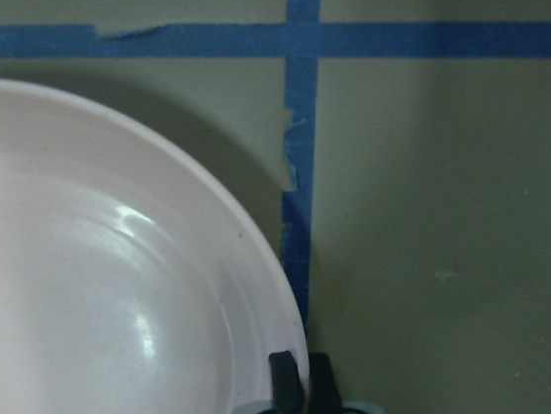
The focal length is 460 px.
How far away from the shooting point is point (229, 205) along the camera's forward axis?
149 millimetres

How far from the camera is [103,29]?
14.3 centimetres

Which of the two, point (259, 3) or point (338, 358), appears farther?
point (338, 358)

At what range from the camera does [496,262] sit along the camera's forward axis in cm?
15.4

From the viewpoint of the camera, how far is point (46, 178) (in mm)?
156

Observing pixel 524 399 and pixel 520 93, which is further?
pixel 524 399

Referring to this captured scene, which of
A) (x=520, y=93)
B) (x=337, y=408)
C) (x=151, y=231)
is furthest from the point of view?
(x=151, y=231)

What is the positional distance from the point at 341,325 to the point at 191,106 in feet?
0.30

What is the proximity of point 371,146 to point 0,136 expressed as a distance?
0.12 meters

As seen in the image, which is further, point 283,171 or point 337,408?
point 283,171

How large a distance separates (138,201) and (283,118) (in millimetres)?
56

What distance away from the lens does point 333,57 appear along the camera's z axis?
141 mm

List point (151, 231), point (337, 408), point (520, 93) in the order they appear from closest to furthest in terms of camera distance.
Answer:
point (337, 408) < point (520, 93) < point (151, 231)

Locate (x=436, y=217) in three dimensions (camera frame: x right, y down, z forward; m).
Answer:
(0.053, 0.003, 0.151)

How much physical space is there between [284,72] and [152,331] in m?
0.10

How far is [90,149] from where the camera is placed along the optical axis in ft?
0.48

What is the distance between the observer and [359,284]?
15.9 centimetres

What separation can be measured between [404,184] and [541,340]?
0.07 m

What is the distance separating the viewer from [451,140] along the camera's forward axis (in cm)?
14.5

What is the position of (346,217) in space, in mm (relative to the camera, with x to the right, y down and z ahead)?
(24, 3, 153)

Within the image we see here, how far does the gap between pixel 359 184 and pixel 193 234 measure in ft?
0.19

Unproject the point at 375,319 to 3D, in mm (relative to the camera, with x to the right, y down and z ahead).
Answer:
(35, 40, 162)

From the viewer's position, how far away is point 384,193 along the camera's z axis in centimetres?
15.0
